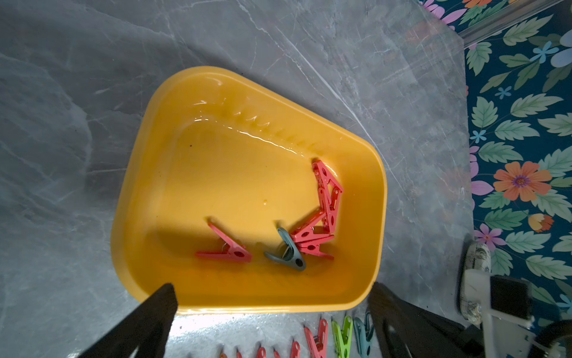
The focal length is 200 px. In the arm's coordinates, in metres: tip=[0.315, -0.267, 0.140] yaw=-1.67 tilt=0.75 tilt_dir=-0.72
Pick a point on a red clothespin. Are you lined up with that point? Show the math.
Red clothespin: pixel (235, 252)
Where the gripper would land if it went straight down: (218, 247)
Error right in the picture ≈ 0.017 m
Error up in the picture ≈ -0.005 m
Picture right, in the arm's axes = (cos(yaw), sin(yaw)) = (cos(-1.67), sin(-1.67)) = (-0.099, -0.995)
Picture up, in the arm's axes = (-sin(yaw), cos(yaw)) = (0.995, -0.099)
Move = error right × picture right + error up × picture up = 0.017 × (-0.099, -0.995) + (-0.005) × (0.995, -0.099) = (-0.007, -0.016) m
New position = tip + move = (0.315, -0.267) + (-0.007, -0.016) = (0.308, -0.283) m
Distance to move = √((-0.007)² + (-0.016)²) = 0.017 m
Lined up (within 0.02 m)? 0.017 < 0.02, so yes
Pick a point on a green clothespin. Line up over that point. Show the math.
Green clothespin: pixel (342, 334)
Where the gripper would land if it went straight down: (218, 247)
Error right in the picture ≈ 0.171 m
Error up in the picture ≈ -0.125 m
Picture right, in the arm's axes = (cos(yaw), sin(yaw)) = (cos(-1.67), sin(-1.67)) = (-0.099, -0.995)
Picture up, in the arm's axes = (-sin(yaw), cos(yaw)) = (0.995, -0.099)
Move = error right × picture right + error up × picture up = 0.171 × (-0.099, -0.995) + (-0.125) × (0.995, -0.099) = (-0.141, -0.158) m
New position = tip + move = (0.315, -0.267) + (-0.141, -0.158) = (0.174, -0.425) m
Distance to move = √((-0.141)² + (-0.158)²) = 0.212 m
Lined up before the move (within 0.02 m)? 0.212 ≥ 0.02, so no
